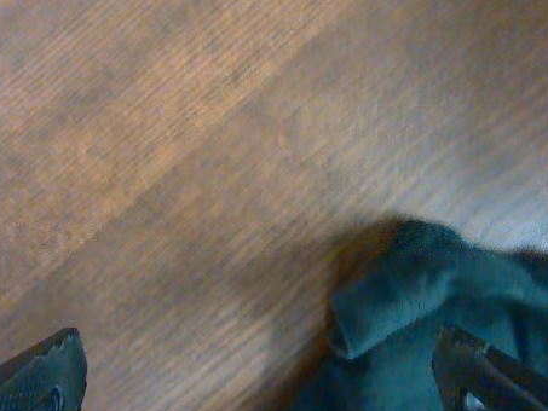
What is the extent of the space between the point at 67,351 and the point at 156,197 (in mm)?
67

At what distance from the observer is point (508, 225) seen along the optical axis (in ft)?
0.50

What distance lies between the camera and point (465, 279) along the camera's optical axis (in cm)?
13.2

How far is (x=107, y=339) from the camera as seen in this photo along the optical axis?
0.14 m

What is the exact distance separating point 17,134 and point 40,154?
0.41 inches

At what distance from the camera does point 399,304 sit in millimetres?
125

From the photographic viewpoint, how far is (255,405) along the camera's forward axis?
0.15 m

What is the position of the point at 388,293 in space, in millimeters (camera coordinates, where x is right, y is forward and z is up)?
(37, 126, -28)

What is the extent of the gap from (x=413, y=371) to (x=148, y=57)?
146 millimetres

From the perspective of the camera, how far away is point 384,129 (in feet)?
0.48

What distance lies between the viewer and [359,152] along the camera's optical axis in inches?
5.76

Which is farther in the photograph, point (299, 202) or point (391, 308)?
point (299, 202)

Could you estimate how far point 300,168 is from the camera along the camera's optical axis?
145 mm

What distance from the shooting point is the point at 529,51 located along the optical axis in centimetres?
14.9

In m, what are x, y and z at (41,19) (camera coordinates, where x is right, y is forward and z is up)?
(-0.082, 0.135, 0.066)

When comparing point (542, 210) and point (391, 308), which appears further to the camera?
point (542, 210)

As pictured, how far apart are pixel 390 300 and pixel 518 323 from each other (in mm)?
55

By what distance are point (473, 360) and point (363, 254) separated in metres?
0.07

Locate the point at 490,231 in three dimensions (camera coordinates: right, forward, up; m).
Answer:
(0.083, 0.152, -0.010)

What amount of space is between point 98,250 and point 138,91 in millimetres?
60
